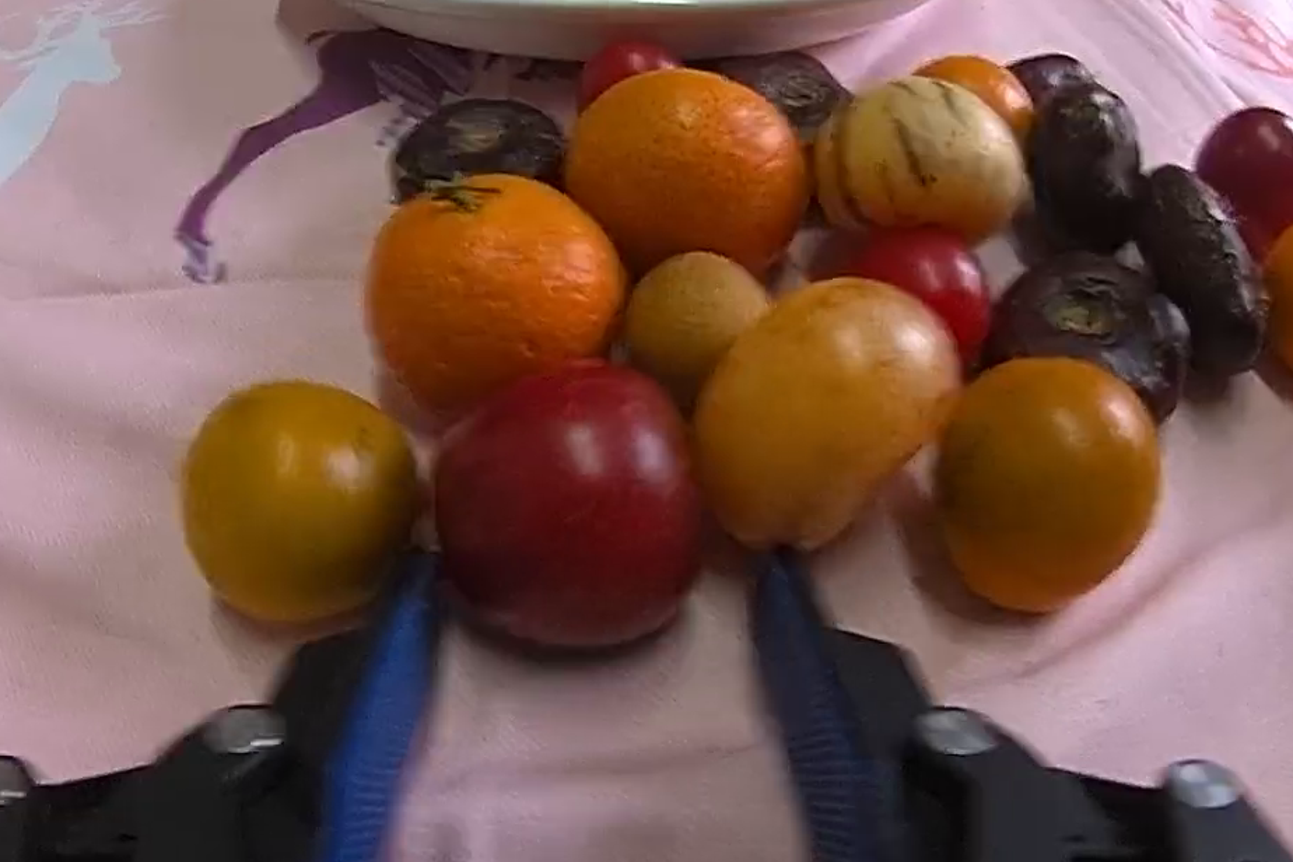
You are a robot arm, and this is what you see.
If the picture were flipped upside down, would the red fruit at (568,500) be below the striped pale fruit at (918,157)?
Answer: No.
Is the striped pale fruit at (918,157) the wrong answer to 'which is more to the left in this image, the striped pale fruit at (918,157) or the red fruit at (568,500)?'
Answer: Yes.
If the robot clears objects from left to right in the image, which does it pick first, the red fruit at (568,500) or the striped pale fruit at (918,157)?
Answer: The red fruit.
